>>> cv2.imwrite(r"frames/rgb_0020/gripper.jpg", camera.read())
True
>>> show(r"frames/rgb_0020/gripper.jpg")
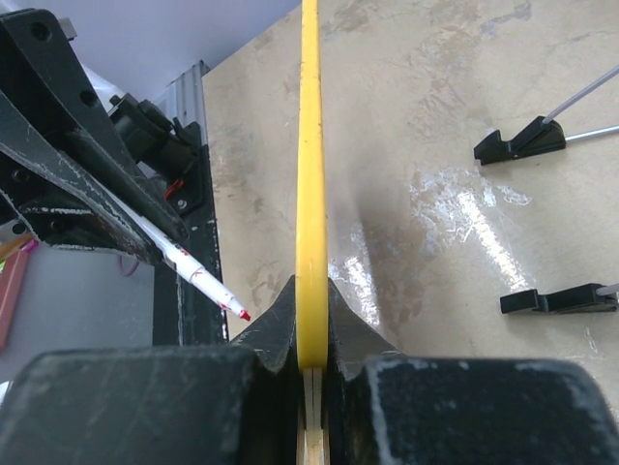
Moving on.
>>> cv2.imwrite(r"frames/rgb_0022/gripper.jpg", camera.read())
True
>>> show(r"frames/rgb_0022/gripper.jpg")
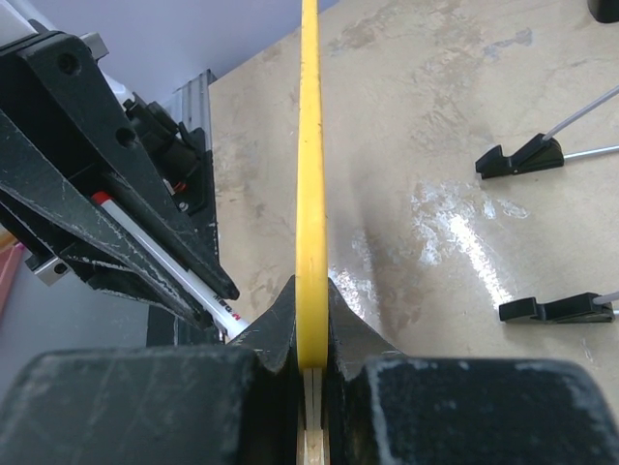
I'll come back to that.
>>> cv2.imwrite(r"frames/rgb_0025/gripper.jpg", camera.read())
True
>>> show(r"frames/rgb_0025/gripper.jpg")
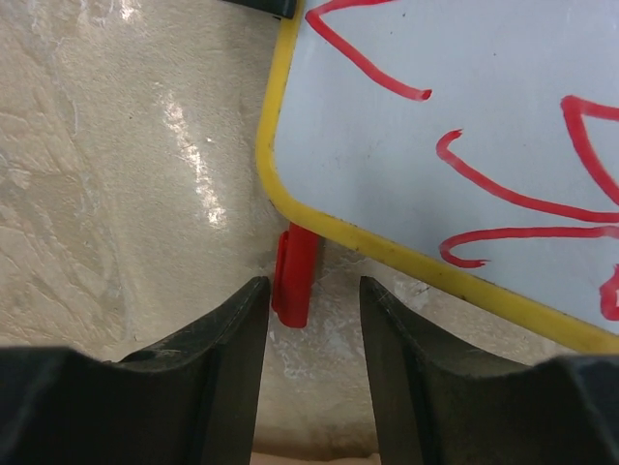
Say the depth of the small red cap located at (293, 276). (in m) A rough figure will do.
The camera is 0.14 m from the small red cap located at (293, 276).
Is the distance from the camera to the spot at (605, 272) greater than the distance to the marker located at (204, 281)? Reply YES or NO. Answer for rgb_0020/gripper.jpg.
YES.
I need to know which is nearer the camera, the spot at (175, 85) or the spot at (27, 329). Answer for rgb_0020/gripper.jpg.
The spot at (27, 329) is nearer.
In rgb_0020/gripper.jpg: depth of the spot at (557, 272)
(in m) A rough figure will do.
Approximately 0.30 m.
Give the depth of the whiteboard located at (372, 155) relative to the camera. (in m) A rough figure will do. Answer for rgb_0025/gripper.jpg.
That's 0.09 m.
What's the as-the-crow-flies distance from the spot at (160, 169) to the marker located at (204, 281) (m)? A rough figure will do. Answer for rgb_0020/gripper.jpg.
Looks like 0.46 m.
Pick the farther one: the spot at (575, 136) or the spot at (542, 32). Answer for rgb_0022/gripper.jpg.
The spot at (542, 32), I'd say.
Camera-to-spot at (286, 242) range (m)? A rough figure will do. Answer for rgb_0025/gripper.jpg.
It's roughly 0.14 m from the lens.
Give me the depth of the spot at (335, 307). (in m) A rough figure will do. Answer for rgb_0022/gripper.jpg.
About 0.11 m from the camera.
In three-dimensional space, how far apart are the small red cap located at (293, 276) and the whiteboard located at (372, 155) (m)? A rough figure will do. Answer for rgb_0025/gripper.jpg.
Close to 0.07 m.
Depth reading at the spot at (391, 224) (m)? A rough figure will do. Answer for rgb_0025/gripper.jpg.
The camera is 0.09 m from the spot at (391, 224).
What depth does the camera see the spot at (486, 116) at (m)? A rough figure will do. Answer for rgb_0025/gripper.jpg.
The depth is 0.08 m.
